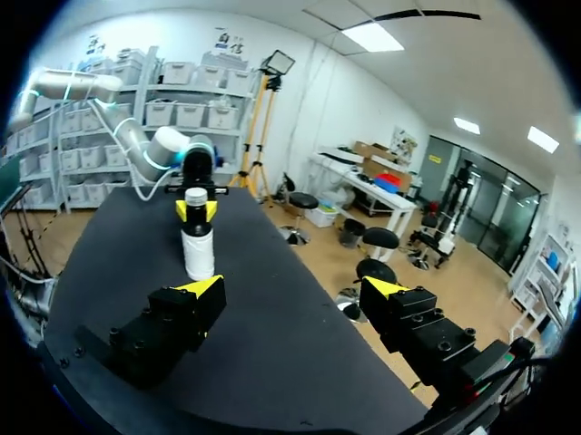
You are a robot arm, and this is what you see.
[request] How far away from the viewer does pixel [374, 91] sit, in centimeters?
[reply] around 276.3 centimeters
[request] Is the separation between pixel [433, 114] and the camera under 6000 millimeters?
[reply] yes
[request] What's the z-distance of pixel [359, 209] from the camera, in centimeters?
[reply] around 344.7 centimeters
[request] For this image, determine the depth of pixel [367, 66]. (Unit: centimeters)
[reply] around 233.5 centimeters
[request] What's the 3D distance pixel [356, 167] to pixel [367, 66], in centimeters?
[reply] around 192.0 centimeters
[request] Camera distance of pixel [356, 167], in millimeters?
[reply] around 2347 millimeters
